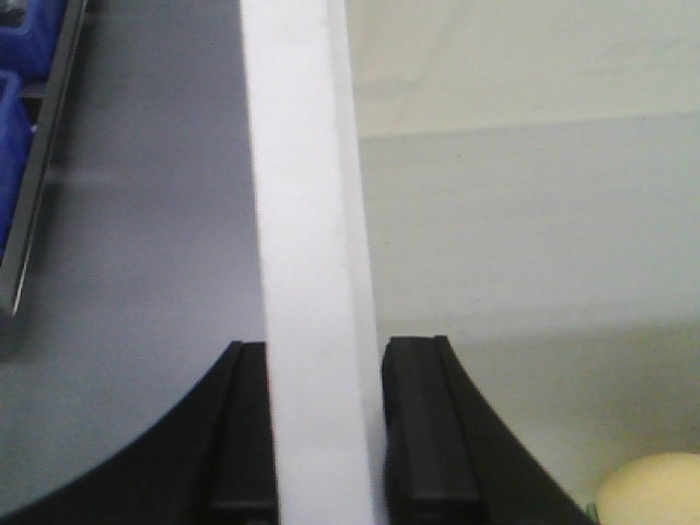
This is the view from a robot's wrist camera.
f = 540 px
Q: If you measured straight from the point at (370,143) to the point at (252,488) with a ruler, what would you get?
1. 17.8 cm
2. 12.2 cm
3. 26.0 cm
4. 8.4 cm
A: 3
Q: Which is farther from the spot the photo was taken from, the point at (252,488) or the point at (370,143)?
1. the point at (252,488)
2. the point at (370,143)
A: 2
Q: the point at (411,500) further from lens than the point at (382,261)
1. Yes
2. No
A: 2
Q: camera to the point at (129,488) distance pls
1. 4.0 cm
2. 11.3 cm
3. 2.3 cm
4. 6.7 cm
A: 4
Q: Now find how far the point at (382,261) is from the point at (409,448).
1. 23.1 cm
2. 44.3 cm
3. 12.0 cm
A: 1
